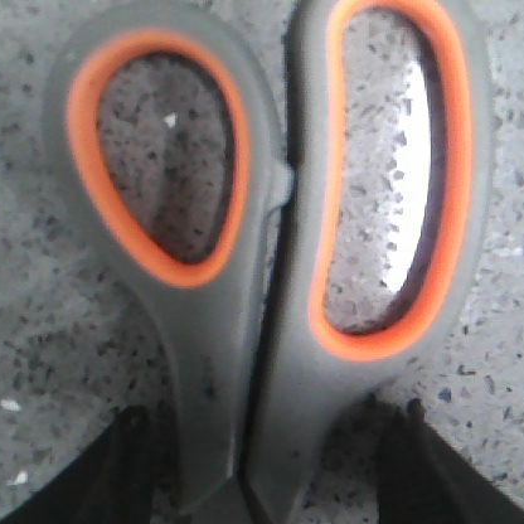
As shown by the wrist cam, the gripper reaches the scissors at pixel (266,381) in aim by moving up.
